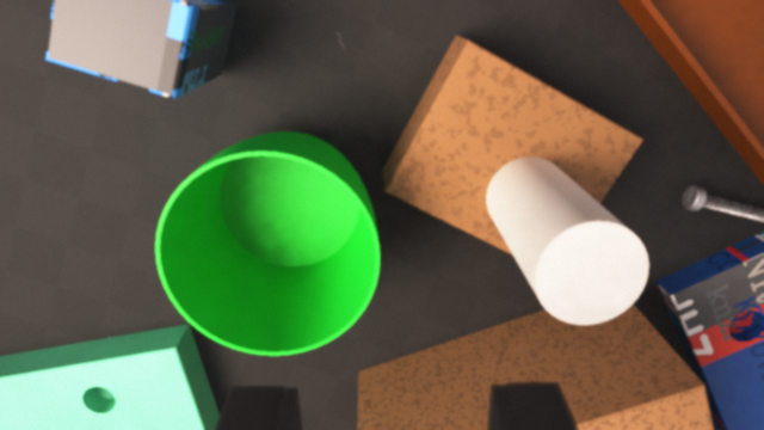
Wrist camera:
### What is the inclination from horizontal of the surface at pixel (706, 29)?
0 degrees

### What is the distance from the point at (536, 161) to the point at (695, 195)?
7.6cm

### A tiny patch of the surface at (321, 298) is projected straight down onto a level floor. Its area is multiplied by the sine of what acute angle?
6 degrees

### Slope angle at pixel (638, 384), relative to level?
90 degrees

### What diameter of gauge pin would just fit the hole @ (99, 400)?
1.3cm

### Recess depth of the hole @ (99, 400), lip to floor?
0.9cm

